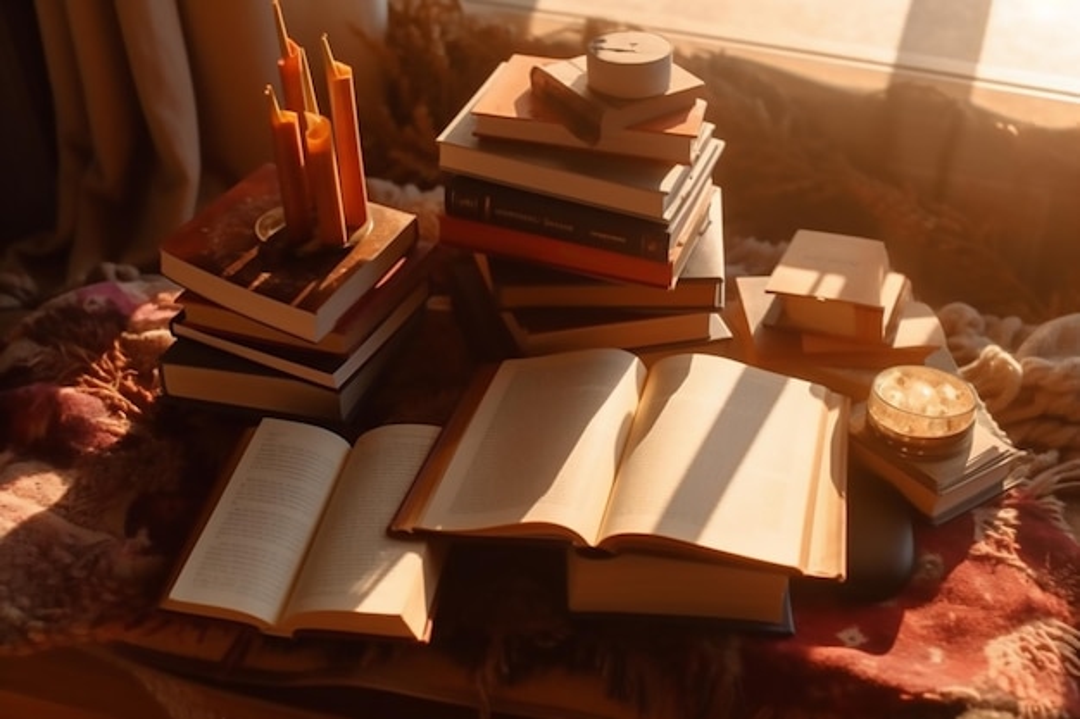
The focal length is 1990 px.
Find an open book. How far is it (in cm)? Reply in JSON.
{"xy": [644, 462], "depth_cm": 143.4}
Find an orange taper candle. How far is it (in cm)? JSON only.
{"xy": [345, 138], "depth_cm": 153.1}
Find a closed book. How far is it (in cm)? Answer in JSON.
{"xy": [565, 169], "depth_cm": 149.7}
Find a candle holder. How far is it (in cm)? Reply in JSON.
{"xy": [922, 411], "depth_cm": 148.2}
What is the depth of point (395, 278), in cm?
156.5
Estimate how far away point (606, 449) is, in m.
1.451
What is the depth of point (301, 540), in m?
1.434
